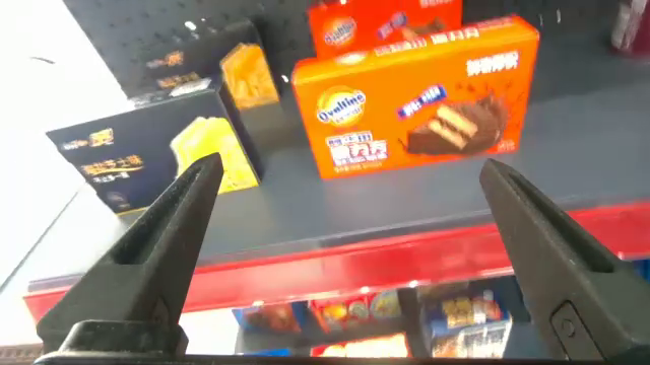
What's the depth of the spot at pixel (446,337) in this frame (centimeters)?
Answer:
About 44.3 centimeters
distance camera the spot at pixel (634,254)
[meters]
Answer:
About 0.214 meters
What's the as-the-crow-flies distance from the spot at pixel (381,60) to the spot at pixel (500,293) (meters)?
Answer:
About 0.400 meters
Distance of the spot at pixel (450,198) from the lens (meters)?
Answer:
About 0.261 meters
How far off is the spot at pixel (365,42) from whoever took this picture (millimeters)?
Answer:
About 401 millimeters
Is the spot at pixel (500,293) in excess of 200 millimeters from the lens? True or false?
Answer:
True
